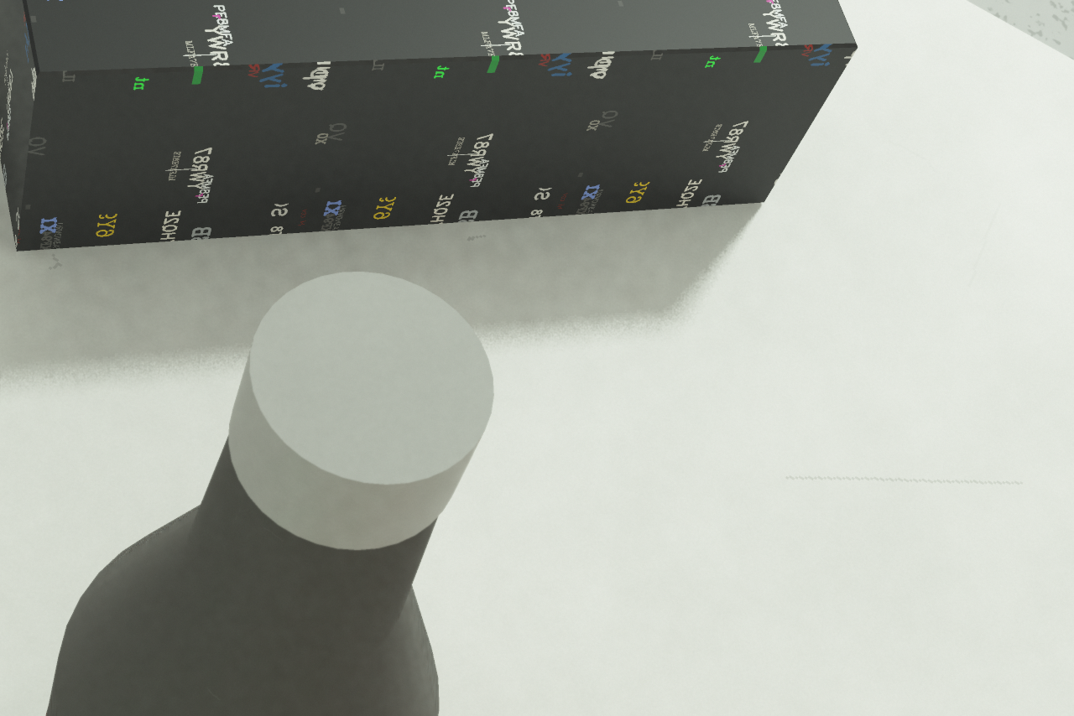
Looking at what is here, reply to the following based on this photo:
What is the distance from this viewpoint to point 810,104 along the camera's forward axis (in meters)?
0.558

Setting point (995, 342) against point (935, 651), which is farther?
point (995, 342)

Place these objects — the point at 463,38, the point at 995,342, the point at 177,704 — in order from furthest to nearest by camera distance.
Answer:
the point at 995,342 → the point at 463,38 → the point at 177,704

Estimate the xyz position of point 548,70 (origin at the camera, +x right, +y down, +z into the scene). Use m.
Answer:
(0.003, -0.070, 0.514)

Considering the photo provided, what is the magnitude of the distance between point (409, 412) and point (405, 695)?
2.85 inches

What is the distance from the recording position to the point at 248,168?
517 mm

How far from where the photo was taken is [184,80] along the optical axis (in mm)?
480

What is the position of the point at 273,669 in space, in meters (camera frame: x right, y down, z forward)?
(-0.036, 0.043, 0.287)

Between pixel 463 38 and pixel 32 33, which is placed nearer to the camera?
pixel 32 33

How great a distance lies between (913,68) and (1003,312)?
0.290 ft

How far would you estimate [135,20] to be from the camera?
481mm

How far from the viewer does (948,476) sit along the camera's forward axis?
56.3cm

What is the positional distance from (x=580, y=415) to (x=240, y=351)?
0.088m

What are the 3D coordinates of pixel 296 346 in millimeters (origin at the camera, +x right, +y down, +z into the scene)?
(-29, -1, 253)

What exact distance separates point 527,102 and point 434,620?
130mm

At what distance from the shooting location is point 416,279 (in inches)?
21.66

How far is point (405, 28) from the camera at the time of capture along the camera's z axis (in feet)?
1.645

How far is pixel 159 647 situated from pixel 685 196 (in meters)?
0.312

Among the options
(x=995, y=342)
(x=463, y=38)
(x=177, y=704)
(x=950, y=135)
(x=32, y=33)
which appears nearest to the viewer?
(x=177, y=704)

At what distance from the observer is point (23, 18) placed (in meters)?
0.476

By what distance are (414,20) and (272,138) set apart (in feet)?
0.147

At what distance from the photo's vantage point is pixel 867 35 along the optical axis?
644mm
